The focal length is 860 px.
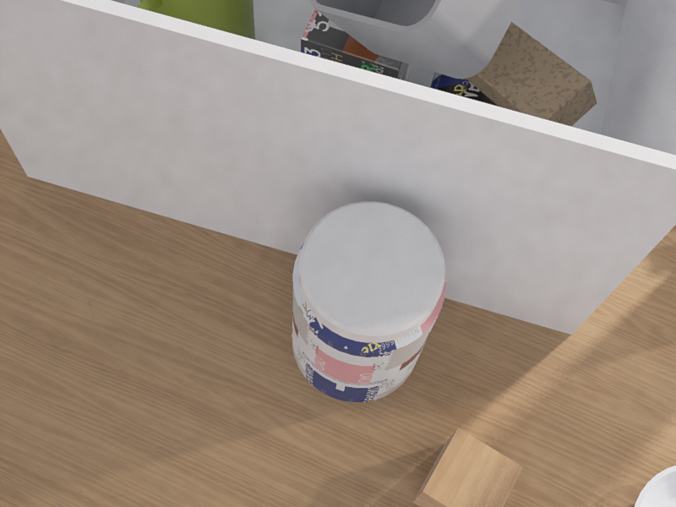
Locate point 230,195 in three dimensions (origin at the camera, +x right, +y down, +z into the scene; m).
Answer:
(-0.069, -0.037, 0.551)

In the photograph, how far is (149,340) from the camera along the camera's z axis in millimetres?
574

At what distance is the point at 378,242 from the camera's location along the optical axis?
1.524 feet

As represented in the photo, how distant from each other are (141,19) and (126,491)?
0.290 meters

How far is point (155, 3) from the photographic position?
22.40 inches

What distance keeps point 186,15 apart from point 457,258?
0.802 feet

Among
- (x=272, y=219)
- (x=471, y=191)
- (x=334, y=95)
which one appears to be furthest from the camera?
(x=272, y=219)

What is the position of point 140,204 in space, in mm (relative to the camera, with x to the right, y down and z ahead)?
(-138, -35, 605)

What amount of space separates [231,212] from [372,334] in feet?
0.561

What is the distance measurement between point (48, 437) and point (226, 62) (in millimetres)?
276

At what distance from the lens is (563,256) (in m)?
0.496

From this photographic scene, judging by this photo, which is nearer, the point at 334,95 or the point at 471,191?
the point at 334,95

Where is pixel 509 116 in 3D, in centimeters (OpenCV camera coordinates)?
(8.0, -6.4, 39.9)

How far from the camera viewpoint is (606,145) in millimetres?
395

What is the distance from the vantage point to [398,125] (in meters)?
0.425

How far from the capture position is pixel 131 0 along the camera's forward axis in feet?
2.241

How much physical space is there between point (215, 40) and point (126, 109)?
10.4 centimetres

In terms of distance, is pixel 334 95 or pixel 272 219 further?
pixel 272 219

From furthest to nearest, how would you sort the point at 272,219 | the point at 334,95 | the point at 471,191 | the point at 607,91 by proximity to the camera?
1. the point at 607,91
2. the point at 272,219
3. the point at 471,191
4. the point at 334,95

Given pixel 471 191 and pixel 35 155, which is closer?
pixel 471 191

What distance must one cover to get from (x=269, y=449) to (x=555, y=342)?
0.207m

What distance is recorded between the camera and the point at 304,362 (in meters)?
0.537

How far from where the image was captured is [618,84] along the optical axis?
0.642m
